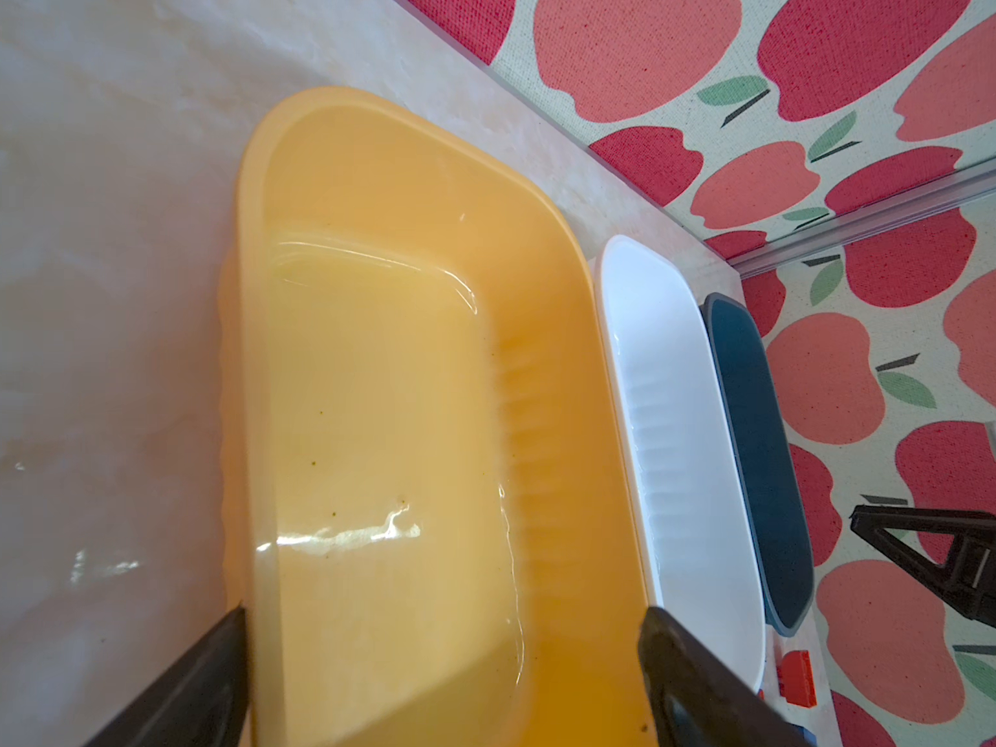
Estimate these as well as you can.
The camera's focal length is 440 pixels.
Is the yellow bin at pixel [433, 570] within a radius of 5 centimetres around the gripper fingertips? No
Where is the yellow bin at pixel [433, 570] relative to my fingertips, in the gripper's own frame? 0.5 centimetres to the left, 6.8 centimetres down and 7.5 centimetres forward
